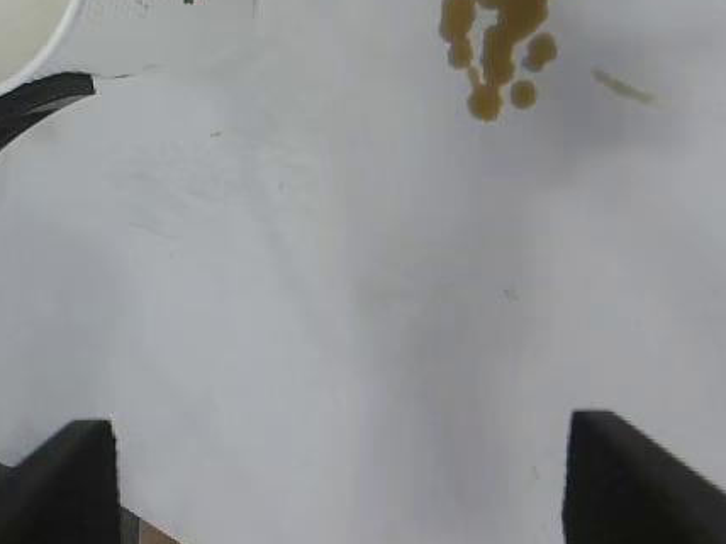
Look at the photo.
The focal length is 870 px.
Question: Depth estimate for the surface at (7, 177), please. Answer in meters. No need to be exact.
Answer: approx. 0.44 meters

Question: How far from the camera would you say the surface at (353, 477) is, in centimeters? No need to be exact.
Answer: approx. 36 centimeters

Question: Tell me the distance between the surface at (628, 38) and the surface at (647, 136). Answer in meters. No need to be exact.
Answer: approx. 0.03 meters

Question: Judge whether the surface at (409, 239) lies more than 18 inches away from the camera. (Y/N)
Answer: N

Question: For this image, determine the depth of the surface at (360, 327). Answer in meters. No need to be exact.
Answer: approx. 0.35 meters

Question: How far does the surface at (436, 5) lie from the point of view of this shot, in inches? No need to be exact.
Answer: approx. 12 inches

